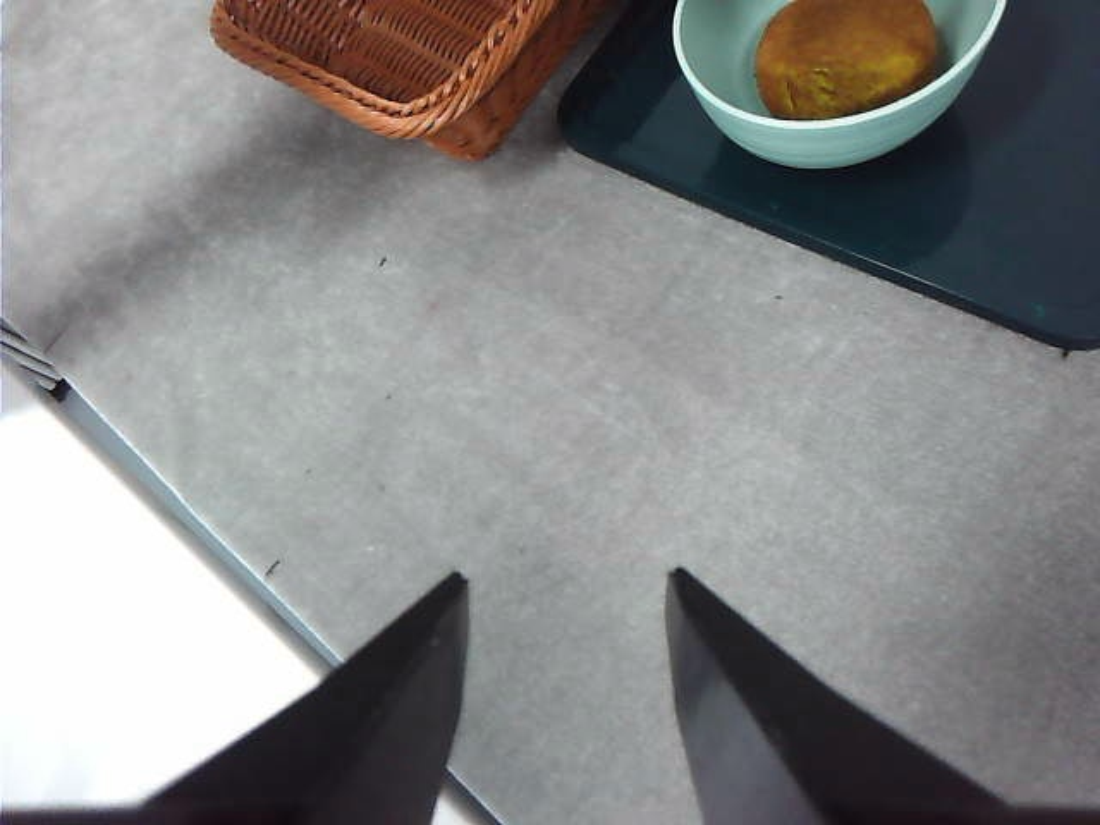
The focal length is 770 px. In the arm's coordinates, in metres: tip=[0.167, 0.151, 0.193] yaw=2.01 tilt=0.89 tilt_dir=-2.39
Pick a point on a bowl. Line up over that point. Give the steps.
Bowl: pixel (715, 33)
Going straight down, the gripper lands at: (737, 705)
Offset right in the picture: about 0.024 m, ignoring height (the point only appears left of the landing spot because of the viewpoint)
Offset up in the picture: about 0.264 m
Picture right, in the arm's axes = (cos(yaw), sin(yaw)) = (cos(2.01), sin(2.01)) = (-0.425, 0.905)
Picture up, in the arm's axes = (-sin(yaw), cos(yaw)) = (-0.905, -0.425)
Move = offset right * picture right + offset up * picture up = 0.024 * (-0.425, 0.905) + 0.264 * (-0.905, -0.425) = (-0.249, -0.090) m
New position = tip + move = (0.167, 0.151) + (-0.249, -0.090) = (-0.082, 0.061) m
Length of the move = sqrt((-0.249)^2 + (-0.090)^2) = 0.265 m
Lined up before moving (within 0.02 m)? 0.265 >= 0.02, so no
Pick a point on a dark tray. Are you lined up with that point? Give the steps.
Dark tray: pixel (980, 215)
Going straight down, the gripper lands at: (737, 705)
Offset right in the picture: about 0.111 m
Offset up in the picture: about 0.175 m
Picture right, in the arm's axes = (cos(yaw), sin(yaw)) = (cos(2.01), sin(2.01)) = (-0.425, 0.905)
Picture up, in the arm's axes = (-sin(yaw), cos(yaw)) = (-0.905, -0.425)
Move = offset right * picture right + offset up * picture up = 0.111 * (-0.425, 0.905) + 0.175 * (-0.905, -0.425) = (-0.206, 0.026) m
New position = tip + move = (0.167, 0.151) + (-0.206, 0.026) = (-0.039, 0.177) m
Length of the move = sqrt((-0.206)^2 + 0.026^2) = 0.208 m
Lined up (within 0.02 m)? 0.208 >= 0.02, so no
